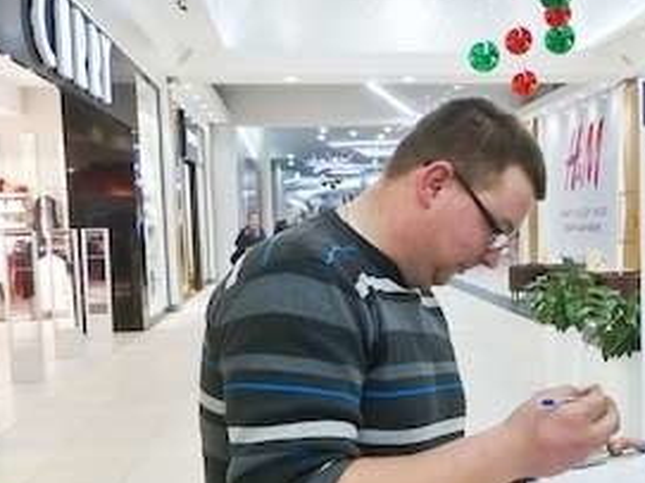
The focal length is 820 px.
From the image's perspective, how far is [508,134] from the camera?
107cm

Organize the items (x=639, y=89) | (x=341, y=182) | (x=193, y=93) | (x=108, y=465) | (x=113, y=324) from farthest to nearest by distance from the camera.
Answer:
(x=341, y=182)
(x=193, y=93)
(x=113, y=324)
(x=108, y=465)
(x=639, y=89)

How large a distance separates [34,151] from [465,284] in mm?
8924

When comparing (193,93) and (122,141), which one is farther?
(193,93)

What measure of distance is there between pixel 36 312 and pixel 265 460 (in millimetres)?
6924

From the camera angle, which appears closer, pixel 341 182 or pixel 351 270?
pixel 351 270

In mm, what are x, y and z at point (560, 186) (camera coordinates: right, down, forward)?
(4608, -1049, 15517)

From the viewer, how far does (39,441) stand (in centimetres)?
508

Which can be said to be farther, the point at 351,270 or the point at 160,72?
the point at 160,72

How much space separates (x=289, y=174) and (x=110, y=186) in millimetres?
19093

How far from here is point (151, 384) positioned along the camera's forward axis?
6.71 metres

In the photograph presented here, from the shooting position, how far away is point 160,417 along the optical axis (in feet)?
18.3

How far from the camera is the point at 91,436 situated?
515 centimetres

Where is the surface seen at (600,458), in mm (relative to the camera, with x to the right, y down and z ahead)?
(464, 361, 1304)

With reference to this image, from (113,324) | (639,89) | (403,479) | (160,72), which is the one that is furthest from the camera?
(160,72)

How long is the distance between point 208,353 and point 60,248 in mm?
7995

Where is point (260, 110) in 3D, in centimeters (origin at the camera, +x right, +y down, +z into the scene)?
(-126, -275, 1781)

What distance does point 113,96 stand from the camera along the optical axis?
8.83 m

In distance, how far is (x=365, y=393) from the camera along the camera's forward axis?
3.17ft

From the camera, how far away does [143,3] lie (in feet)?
27.7

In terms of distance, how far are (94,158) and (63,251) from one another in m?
1.49

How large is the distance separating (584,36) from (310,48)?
12.0 feet

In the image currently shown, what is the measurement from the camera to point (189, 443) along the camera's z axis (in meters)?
4.88
